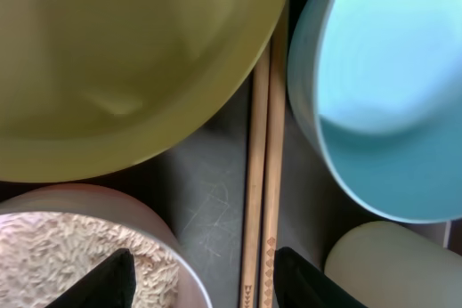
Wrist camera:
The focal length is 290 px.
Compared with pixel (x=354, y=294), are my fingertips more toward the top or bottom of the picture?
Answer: top
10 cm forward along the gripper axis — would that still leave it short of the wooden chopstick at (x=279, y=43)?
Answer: no
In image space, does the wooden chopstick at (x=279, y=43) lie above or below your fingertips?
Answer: above
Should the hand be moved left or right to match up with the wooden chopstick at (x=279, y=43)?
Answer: right
